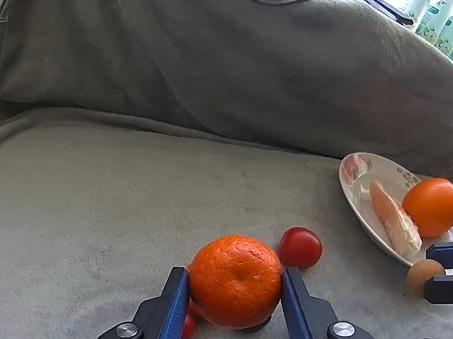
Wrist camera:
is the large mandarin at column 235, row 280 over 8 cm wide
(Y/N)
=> N
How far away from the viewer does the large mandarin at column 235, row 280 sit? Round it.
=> Estimated at 4 in.
